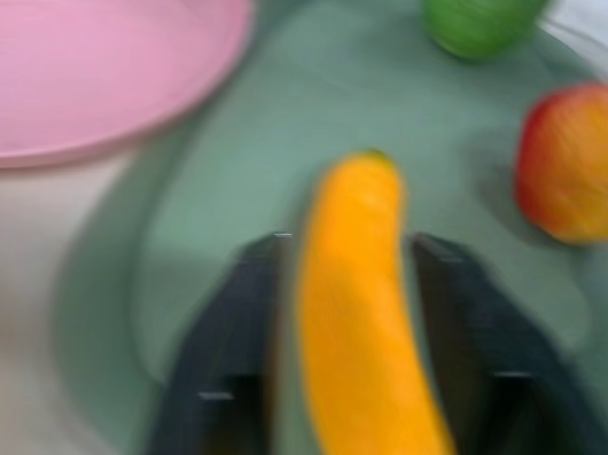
1. Say the depth of the spot at (476, 75).
Options: 11.6 cm | 5.4 cm | 25.0 cm
25.0 cm
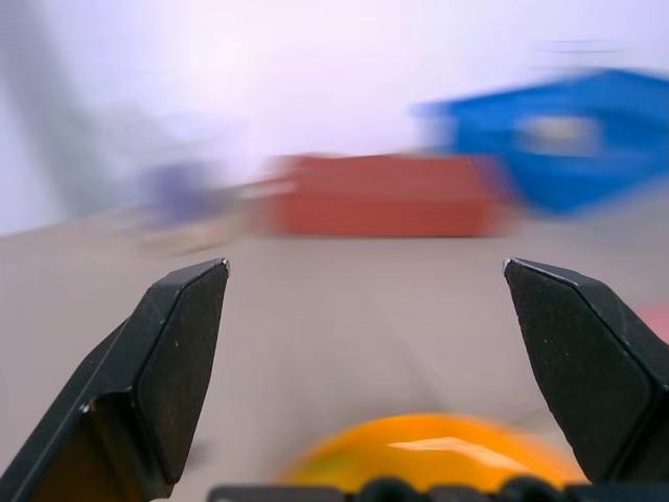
2. Say the depth of the yellow plate at (429, 448).
Options: 39.1 cm | 22.4 cm
22.4 cm
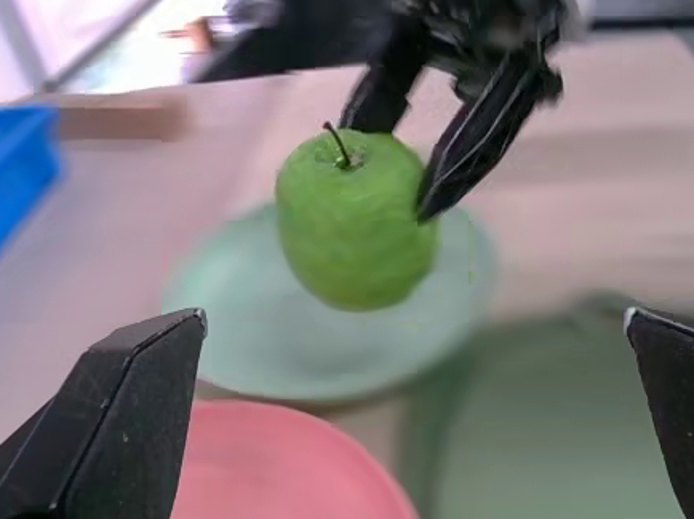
3. Say the depth of the apple at (352, 222).
Options: 24.3 cm | 45.5 cm
24.3 cm
